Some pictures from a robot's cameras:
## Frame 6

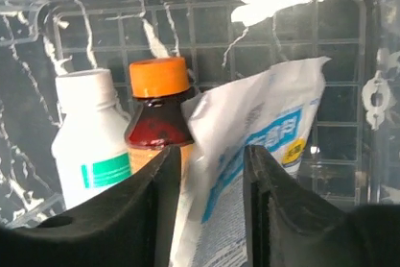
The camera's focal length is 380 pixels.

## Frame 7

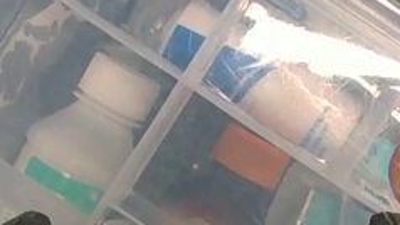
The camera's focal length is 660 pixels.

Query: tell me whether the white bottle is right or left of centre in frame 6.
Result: left
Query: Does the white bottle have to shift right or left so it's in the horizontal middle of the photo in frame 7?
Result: right
